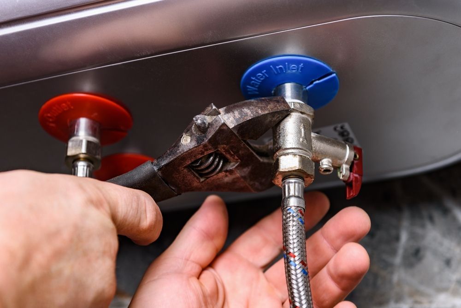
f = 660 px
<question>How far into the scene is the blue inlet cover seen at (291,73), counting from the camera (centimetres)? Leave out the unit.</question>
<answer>44.1</answer>
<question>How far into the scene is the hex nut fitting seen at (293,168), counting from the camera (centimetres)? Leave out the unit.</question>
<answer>42.0</answer>
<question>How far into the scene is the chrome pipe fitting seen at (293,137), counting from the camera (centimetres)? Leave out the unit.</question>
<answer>42.8</answer>
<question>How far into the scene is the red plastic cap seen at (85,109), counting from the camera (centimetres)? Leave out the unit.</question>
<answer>47.3</answer>
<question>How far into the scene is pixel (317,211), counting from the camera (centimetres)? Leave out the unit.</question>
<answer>54.5</answer>
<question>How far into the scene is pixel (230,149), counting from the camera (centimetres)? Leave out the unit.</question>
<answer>43.3</answer>
